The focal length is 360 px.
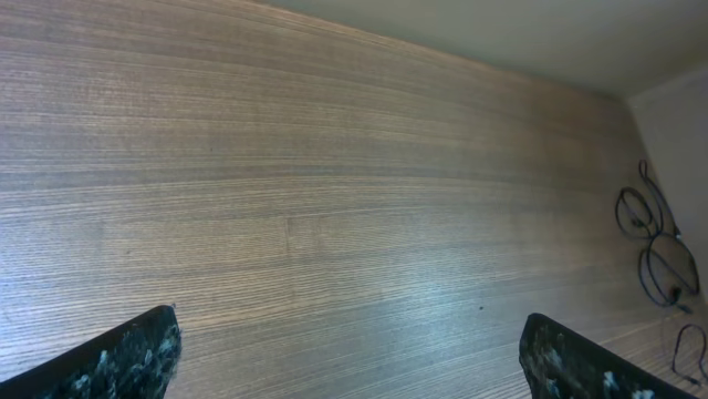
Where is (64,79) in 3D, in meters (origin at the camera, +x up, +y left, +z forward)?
(0.110, 0.263, 0.322)

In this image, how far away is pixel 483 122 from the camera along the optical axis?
60.3 centimetres

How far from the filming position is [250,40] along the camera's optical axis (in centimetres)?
42.9

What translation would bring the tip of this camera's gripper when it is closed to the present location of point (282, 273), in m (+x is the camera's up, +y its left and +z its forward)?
(-0.040, 0.072, 0.269)

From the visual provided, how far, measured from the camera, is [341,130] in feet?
1.49

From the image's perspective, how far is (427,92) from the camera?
555 mm

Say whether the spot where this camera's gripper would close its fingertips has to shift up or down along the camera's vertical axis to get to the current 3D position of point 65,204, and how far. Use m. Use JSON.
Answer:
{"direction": "up", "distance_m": 0.030}

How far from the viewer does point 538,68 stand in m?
0.73

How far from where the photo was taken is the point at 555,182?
656mm

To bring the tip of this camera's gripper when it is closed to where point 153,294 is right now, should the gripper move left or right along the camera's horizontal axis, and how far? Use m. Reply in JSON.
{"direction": "left", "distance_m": 0.172}

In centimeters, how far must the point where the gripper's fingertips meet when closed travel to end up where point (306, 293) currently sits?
28.6

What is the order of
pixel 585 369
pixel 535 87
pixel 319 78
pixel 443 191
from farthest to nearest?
1. pixel 535 87
2. pixel 443 191
3. pixel 319 78
4. pixel 585 369

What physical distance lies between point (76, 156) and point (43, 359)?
0.533 feet

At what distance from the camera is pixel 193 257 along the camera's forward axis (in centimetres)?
32.9

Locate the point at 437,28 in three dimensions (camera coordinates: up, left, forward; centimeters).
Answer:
(27.5, -13.3, 57.1)

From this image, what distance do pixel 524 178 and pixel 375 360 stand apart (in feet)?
1.34

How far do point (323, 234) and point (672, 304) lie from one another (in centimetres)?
77.9

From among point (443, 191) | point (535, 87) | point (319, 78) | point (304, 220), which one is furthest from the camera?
point (535, 87)

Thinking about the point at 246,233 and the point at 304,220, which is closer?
the point at 246,233

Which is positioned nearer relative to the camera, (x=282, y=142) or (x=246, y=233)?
(x=246, y=233)

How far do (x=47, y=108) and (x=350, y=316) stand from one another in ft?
1.12

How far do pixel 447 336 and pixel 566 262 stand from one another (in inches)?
11.78

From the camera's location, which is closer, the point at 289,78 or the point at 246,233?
the point at 246,233

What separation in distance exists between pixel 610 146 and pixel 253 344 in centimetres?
86.2

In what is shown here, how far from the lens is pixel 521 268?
0.54 meters

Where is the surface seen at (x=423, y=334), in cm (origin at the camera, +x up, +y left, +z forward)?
(-15.7, -8.1, 42.2)

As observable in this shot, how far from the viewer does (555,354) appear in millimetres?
80
